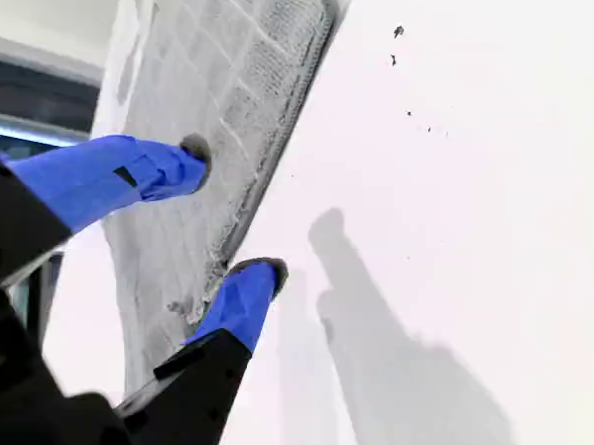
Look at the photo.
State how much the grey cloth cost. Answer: Can't tell from the photo.
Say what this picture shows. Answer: A gripper with blue-wrapped fingers is at the edge of a grey textured cloth lying on a white surface.
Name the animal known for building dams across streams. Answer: Beavers are known for building dams across streams.
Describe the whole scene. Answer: A grey cloth with a grid-like pattern lies on a bright white surface marked with a few small dark specks. Two gripper fingers wrapped in blue reach in from the left, near the edge of the cloth. A soft grey shadow falls on the white surface.
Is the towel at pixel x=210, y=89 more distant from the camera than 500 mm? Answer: No.
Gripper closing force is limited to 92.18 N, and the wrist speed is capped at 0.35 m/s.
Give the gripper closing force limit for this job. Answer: 92.18 N
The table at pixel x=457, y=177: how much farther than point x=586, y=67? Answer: 22 mm.
